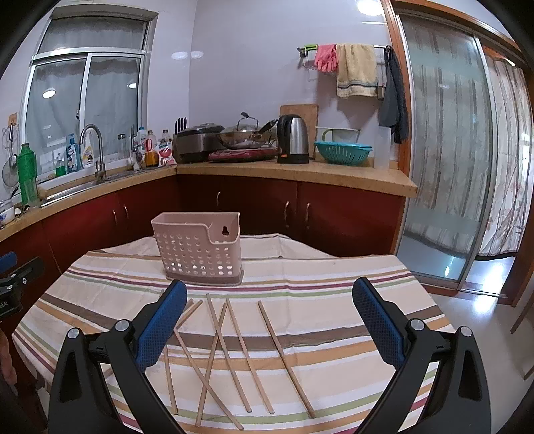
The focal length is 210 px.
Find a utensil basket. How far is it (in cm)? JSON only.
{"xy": [199, 246], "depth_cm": 37.8}
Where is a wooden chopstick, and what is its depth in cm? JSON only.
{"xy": [264, 314], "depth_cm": 33.8}
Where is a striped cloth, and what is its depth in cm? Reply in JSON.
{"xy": [303, 286], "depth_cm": 41.2}
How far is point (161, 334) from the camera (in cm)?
7.5
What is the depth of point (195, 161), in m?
1.13
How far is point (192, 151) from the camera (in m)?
1.10
